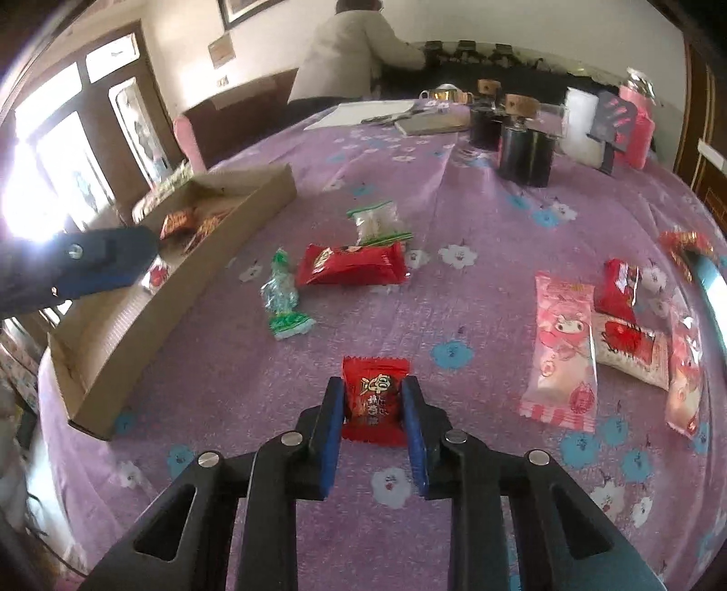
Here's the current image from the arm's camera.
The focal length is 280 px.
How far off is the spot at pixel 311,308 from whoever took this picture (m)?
Approximately 0.169 m
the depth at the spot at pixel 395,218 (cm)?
Approximately 19.0 cm
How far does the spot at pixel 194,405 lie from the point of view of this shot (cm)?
Approximately 13.6 cm
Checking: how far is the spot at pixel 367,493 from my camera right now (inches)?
Approximately 4.0 in
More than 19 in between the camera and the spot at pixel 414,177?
No
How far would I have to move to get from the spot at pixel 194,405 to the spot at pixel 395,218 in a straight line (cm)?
Approximately 18.1 cm
